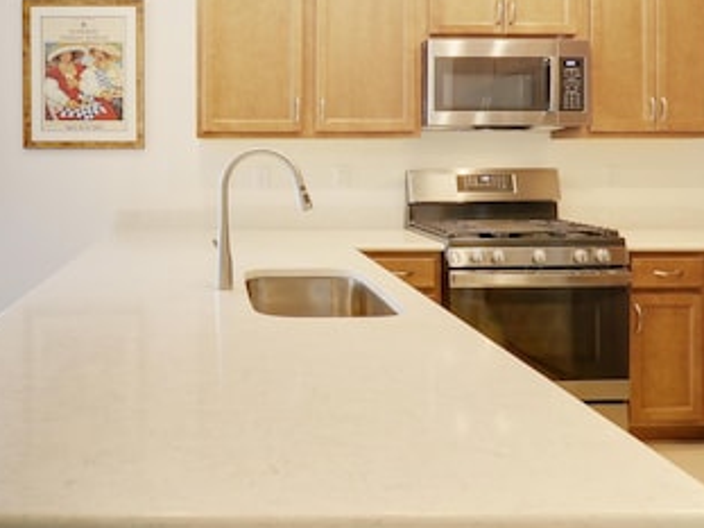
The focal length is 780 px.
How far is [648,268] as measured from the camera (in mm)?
3521

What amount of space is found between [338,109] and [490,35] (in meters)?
0.74

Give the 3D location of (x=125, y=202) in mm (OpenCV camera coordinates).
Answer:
(-1096, -292, 3679)

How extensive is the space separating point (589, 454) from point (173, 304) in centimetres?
107

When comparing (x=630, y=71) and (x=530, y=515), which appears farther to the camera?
(x=630, y=71)

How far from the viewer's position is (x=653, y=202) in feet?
13.5

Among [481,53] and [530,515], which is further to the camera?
[481,53]

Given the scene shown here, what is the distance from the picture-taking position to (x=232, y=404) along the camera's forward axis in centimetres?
110

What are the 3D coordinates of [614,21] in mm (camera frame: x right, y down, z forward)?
(1134, -1078, 3644)

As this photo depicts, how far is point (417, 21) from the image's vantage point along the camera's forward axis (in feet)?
11.4

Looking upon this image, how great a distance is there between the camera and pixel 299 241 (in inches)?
130

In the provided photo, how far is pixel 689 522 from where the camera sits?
0.83m

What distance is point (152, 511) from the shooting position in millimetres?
765

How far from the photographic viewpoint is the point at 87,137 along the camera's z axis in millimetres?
3587

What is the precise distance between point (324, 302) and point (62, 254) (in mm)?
1772

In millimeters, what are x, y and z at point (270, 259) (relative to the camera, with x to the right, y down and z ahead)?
(-281, -17, 2664)

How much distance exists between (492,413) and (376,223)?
2790mm

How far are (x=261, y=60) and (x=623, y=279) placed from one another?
1.72m

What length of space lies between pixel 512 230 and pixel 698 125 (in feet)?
3.38

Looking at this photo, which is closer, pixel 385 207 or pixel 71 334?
pixel 71 334

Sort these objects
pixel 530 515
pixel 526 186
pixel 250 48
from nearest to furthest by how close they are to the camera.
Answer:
pixel 530 515, pixel 250 48, pixel 526 186

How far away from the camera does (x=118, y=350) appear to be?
137 cm

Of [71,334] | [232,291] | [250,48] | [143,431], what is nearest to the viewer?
[143,431]
